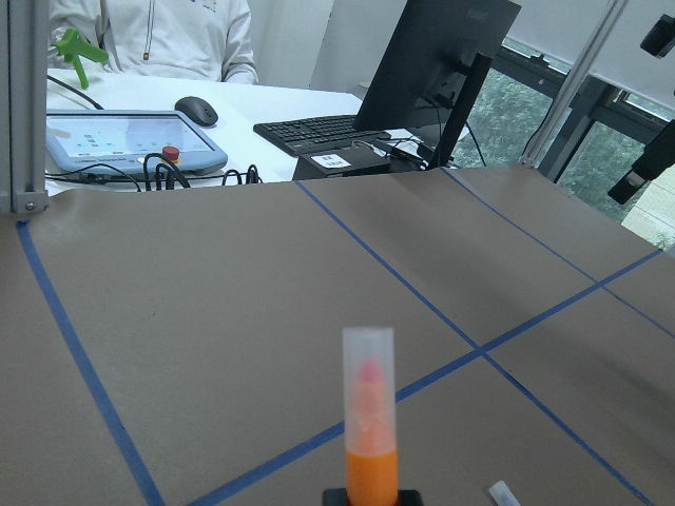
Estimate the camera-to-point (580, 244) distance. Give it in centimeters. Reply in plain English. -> Depth: 99.0 cm.
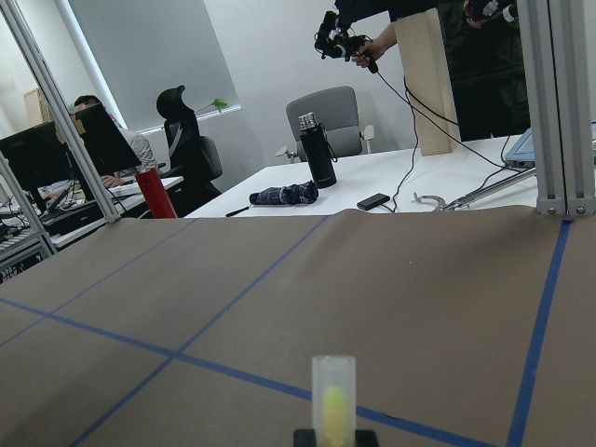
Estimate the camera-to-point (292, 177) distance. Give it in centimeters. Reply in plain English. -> Depth: 152.5 cm.
